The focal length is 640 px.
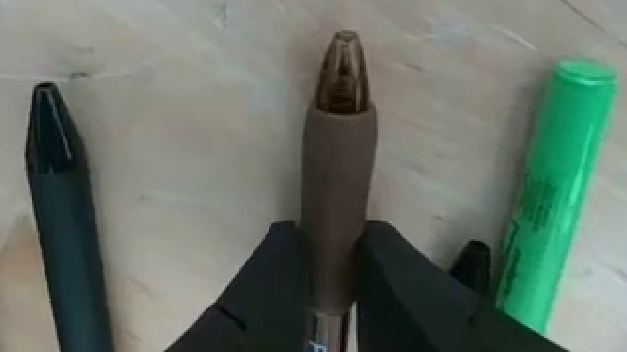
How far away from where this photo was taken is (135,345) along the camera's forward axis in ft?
0.417

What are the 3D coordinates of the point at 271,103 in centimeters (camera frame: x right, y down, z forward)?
(-0.7, -1.1, 10.1)

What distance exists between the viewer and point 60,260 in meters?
0.110

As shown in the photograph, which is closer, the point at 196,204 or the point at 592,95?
the point at 592,95

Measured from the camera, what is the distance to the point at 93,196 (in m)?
0.112

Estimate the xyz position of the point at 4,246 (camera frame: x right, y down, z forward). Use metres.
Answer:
(-0.058, 0.013, 0.119)

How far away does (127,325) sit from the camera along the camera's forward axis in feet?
0.410

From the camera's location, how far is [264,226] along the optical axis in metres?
0.112

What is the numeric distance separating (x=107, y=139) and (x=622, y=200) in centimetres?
8.3

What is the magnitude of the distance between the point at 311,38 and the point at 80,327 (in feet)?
0.221

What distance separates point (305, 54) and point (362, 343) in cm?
4.3

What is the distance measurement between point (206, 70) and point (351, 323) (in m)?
0.051

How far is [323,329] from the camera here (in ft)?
0.370

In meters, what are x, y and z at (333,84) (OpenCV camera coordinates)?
(0.003, -0.013, 0.093)

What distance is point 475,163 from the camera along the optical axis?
103 millimetres

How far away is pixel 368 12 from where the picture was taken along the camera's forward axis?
0.093 m

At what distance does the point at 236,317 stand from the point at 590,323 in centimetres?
7.2

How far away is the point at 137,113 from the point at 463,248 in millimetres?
58

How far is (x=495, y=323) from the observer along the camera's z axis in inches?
2.87
